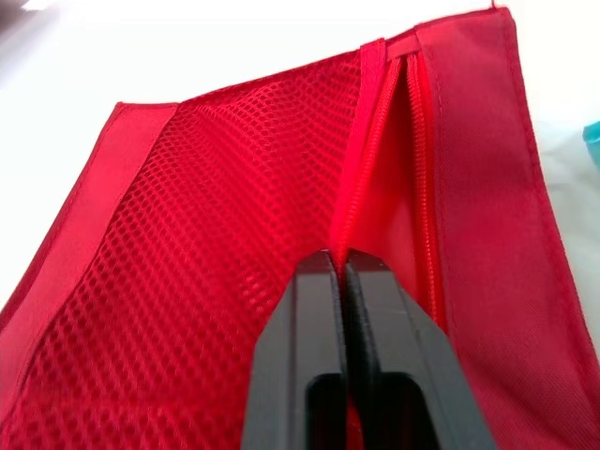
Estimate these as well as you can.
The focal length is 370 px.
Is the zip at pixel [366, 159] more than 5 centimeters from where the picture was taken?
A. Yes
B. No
A
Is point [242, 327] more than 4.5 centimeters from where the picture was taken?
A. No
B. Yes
B
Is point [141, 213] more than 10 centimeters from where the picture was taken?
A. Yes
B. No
A
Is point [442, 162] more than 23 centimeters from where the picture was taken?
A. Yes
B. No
B
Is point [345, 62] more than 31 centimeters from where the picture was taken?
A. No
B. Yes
A
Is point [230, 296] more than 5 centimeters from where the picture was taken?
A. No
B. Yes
B
